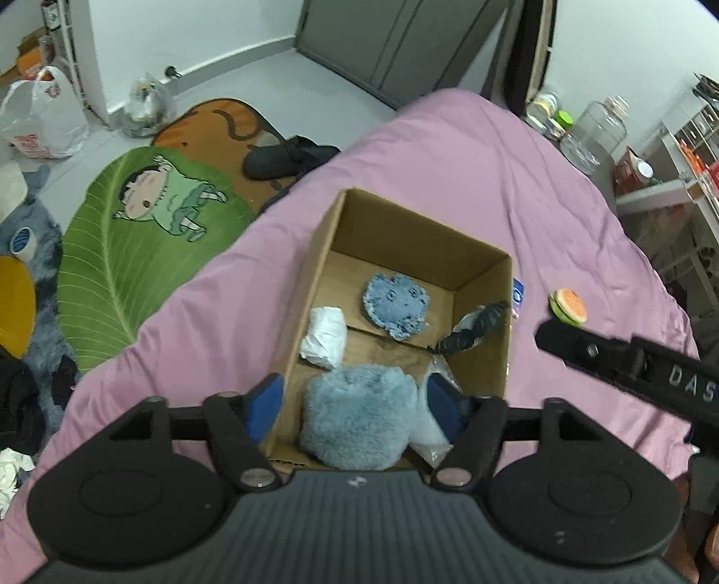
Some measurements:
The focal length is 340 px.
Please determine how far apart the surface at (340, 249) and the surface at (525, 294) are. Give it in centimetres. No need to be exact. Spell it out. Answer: twenty-four centimetres
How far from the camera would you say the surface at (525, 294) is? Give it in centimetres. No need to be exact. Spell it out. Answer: thirty-eight centimetres
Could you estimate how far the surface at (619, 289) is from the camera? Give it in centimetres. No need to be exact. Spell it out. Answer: forty-six centimetres
